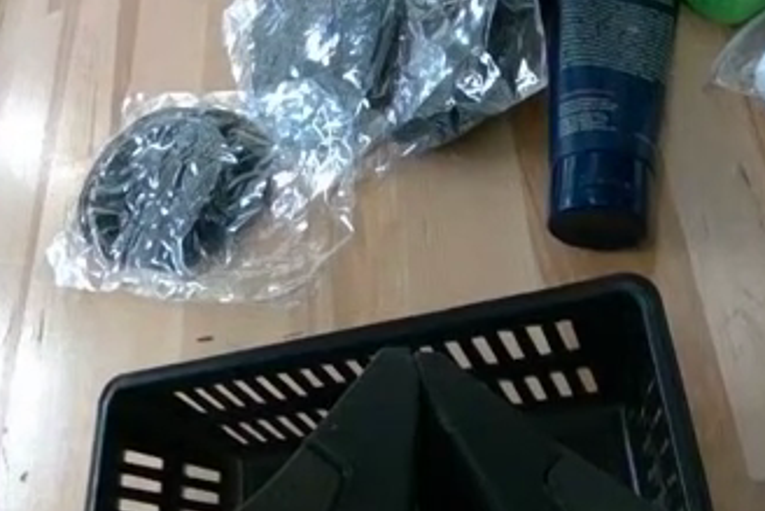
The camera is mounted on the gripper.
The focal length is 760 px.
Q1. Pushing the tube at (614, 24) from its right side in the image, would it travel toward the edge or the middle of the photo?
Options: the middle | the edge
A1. the middle

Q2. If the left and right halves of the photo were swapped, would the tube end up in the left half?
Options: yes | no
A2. yes

